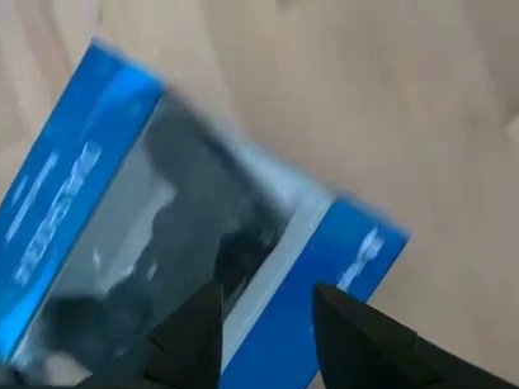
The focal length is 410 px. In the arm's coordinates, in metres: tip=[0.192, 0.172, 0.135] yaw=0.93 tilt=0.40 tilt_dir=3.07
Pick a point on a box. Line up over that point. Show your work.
Box: pixel (151, 208)
Spot straight below the gripper: (296, 264)
Error right in the picture ≈ -0.084 m
Error up in the picture ≈ 0.027 m
Picture right, in the arm's axes = (cos(yaw), sin(yaw)) = (cos(0.93), sin(0.93)) = (0.598, 0.802)
Picture up, in the arm's axes = (-sin(yaw), cos(yaw)) = (-0.802, 0.598)
Move = error right × picture right + error up × picture up = -0.084 × (0.598, 0.802) + 0.027 × (-0.802, 0.598) = (-0.072, -0.051) m
Target = tip + move = (0.192, 0.172) + (-0.072, -0.051) = (0.120, 0.121) m
Length of the move = √((-0.072)² + (-0.051)²) = 0.088 m
Lined up to begin with (within 0.02 m)? 0.088 ≥ 0.02, so no
